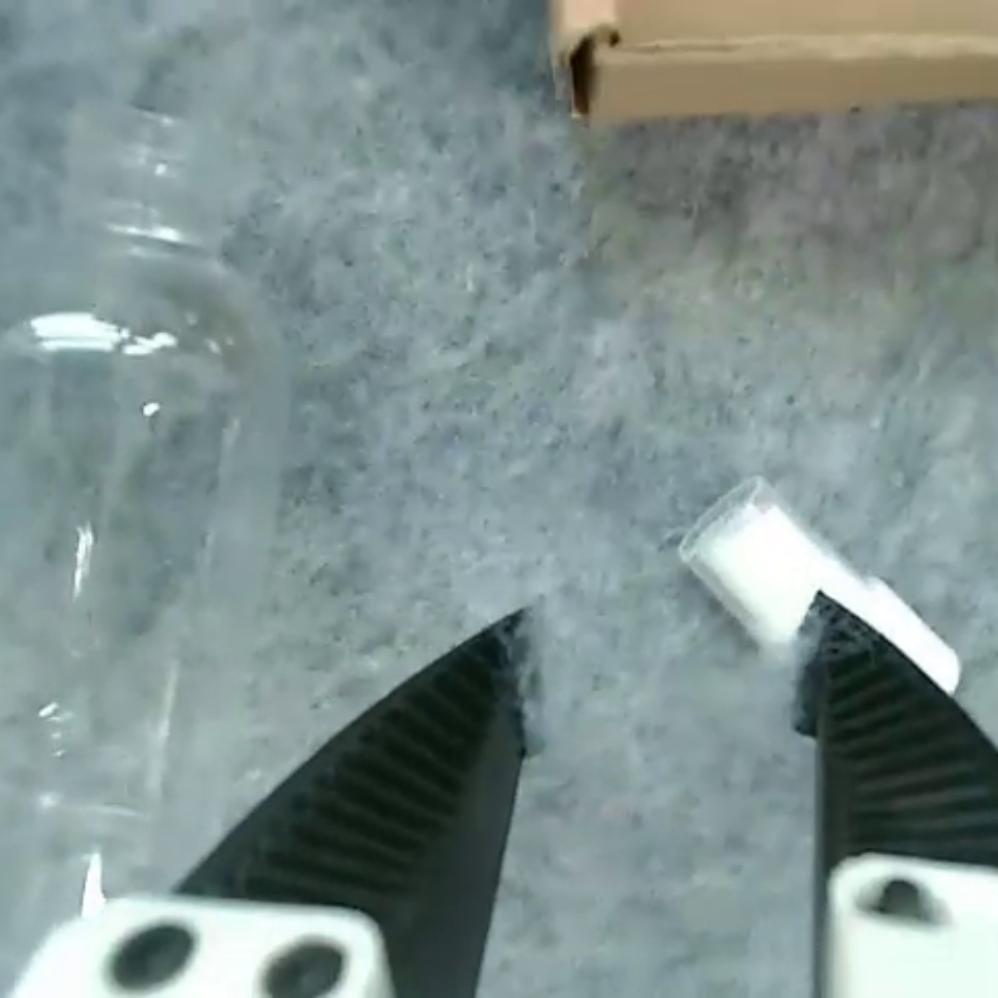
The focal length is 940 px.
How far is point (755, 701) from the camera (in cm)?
15.5
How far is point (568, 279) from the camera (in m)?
0.14
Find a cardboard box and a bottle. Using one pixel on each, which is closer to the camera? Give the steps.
Cardboard box: pixel (637, 57), depth ≈ 10.1 cm
Bottle: pixel (100, 497), depth ≈ 14.5 cm
Compare the depths: 10.1 < 14.5
Closer to the camera: cardboard box
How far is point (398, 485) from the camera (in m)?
0.15
